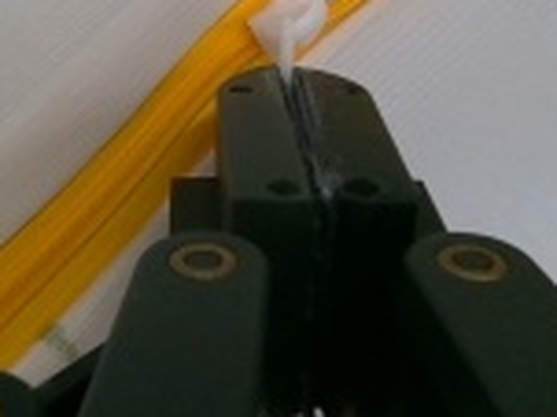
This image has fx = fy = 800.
The depth at the surface at (153, 285) is 7.0 cm.
Of the surface at (396, 212) and the surface at (212, 49), the more distant from the viewpoint is the surface at (212, 49).
From the viewpoint of this photo, the surface at (536, 5) is 17.2 cm away.
The distance between the lens and the surface at (46, 127) is 10.3 cm.
The estimated depth of the surface at (400, 86) from the camera is 14.7 cm.
The distance between the lens and the surface at (156, 267) is 7.3 cm.
